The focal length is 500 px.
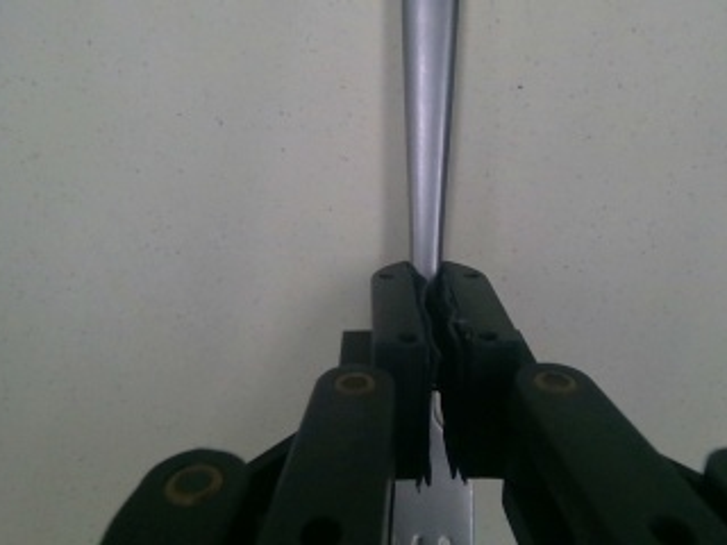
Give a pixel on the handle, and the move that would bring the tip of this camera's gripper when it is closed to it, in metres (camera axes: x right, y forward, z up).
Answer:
(428, 126), offset (0.000, -0.015, 0.035)

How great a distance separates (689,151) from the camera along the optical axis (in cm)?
11.1

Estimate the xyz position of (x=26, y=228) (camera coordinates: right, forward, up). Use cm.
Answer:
(-7.6, 11.3, 1.0)

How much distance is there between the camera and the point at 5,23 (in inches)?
4.27

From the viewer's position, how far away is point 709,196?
0.112 metres

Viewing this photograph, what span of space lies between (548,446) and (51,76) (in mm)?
122

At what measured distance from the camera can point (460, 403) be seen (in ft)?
0.248

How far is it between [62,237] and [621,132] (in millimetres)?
129

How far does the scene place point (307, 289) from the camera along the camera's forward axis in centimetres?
11.4

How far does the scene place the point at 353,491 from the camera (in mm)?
51

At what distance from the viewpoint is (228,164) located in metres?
0.111

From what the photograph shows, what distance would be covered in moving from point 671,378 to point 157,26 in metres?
0.143

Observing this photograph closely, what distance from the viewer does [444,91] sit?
95mm

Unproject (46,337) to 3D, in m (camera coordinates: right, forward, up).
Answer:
(-0.072, 0.115, -0.015)

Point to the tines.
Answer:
[435, 514]

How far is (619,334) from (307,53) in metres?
0.097
